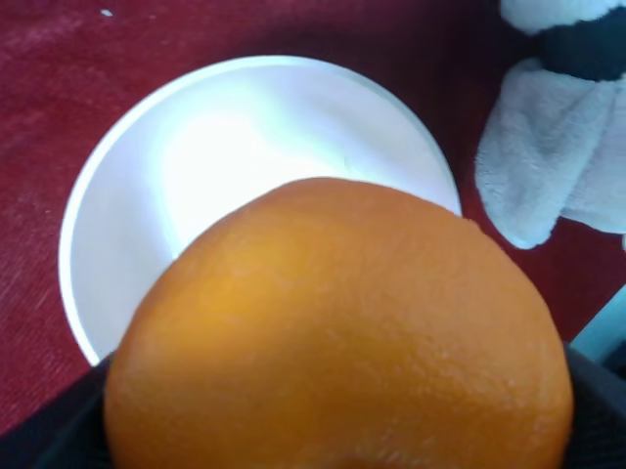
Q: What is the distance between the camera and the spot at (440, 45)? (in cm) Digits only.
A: 28.1
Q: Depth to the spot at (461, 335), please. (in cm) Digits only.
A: 7.8
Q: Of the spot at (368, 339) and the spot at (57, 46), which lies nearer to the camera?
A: spot at (368, 339)
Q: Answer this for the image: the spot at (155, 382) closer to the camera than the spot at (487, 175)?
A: yes
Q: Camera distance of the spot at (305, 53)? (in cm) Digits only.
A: 26.8
